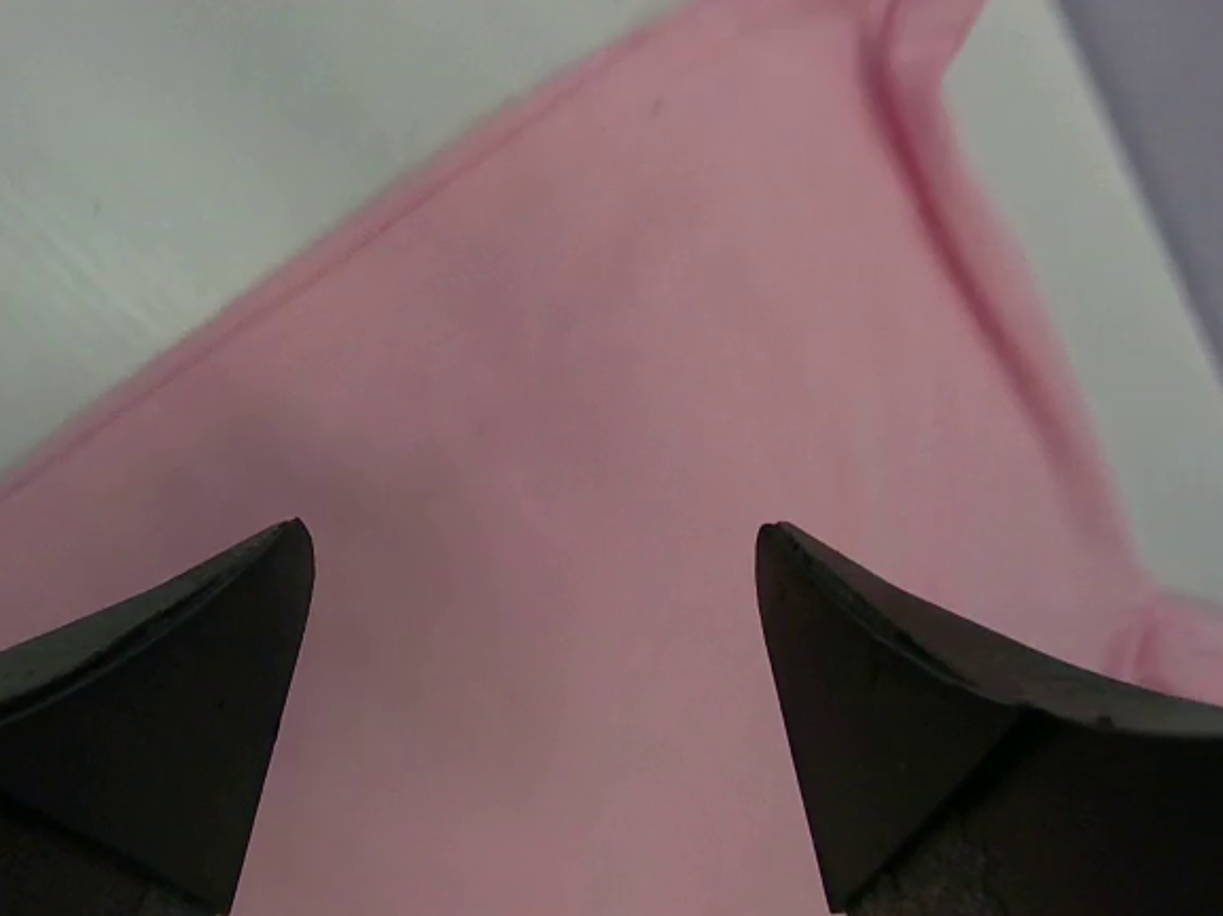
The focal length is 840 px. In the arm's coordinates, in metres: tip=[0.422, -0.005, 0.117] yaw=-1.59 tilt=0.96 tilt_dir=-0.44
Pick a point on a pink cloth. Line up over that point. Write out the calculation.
Pink cloth: at (711, 295)
Going straight down, the gripper lands at: (364, 484)
Error right in the picture ~ 0.125 m
Error up in the picture ~ 0.063 m
Picture right, in the arm's axes = (cos(yaw), sin(yaw)) = (cos(-1.59), sin(-1.59)) = (-0.019, -1.000)
Picture up, in the arm's axes = (-sin(yaw), cos(yaw)) = (1.000, -0.019)
Move = error right * picture right + error up * picture up = 0.125 * (-0.019, -1.000) + 0.063 * (1.000, -0.019) = (0.061, -0.126) m
Target = tip + move = (0.422, -0.005) + (0.061, -0.126) = (0.483, -0.131) m
Distance to move = sqrt(0.061**2 + (-0.126)**2) = 0.140 m
Lined up to begin with (within 0.02 m)? 0.140 >= 0.02, so no
